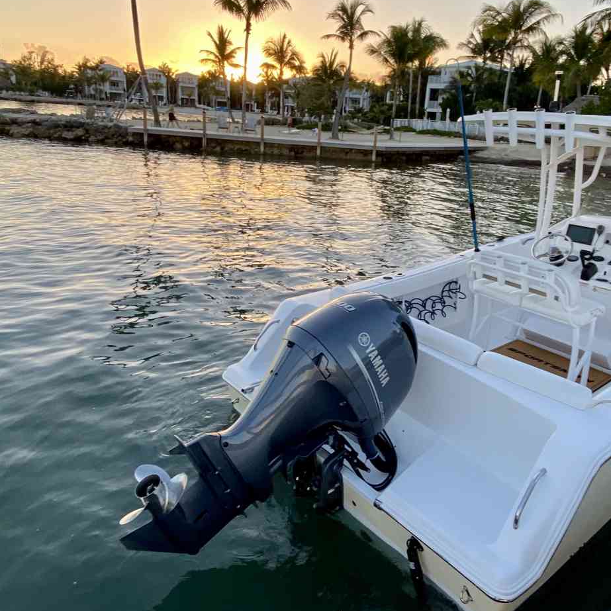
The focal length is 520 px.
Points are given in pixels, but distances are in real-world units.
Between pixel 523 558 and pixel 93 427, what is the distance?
3.63m

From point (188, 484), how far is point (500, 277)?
2.62m

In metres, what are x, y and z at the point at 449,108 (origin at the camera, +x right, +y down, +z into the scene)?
(13.92, -19.13, 48.62)

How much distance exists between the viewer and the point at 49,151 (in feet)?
81.8

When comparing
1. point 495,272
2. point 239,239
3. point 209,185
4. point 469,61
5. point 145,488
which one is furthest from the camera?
point 469,61

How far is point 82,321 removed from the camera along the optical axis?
269 inches

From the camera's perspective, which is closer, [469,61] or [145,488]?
[145,488]

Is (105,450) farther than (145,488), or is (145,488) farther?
(105,450)

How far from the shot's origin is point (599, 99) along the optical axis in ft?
106

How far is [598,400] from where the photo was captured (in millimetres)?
3202

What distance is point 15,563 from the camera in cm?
347

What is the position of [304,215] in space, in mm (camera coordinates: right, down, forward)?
(3, -2522, 14353)

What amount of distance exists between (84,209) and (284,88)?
6805cm

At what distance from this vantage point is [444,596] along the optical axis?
3081 mm

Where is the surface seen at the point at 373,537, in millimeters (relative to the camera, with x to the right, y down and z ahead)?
(437, 1463, 3394)

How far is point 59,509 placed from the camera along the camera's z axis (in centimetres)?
389

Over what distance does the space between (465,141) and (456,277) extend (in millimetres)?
1724

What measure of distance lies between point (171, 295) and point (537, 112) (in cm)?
572

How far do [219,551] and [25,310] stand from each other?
16.2ft

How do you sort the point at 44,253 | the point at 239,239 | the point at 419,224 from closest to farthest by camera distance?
the point at 44,253 < the point at 239,239 < the point at 419,224

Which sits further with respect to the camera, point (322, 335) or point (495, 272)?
point (495, 272)

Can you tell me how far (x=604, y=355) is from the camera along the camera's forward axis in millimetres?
4630

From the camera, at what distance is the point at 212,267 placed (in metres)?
9.42
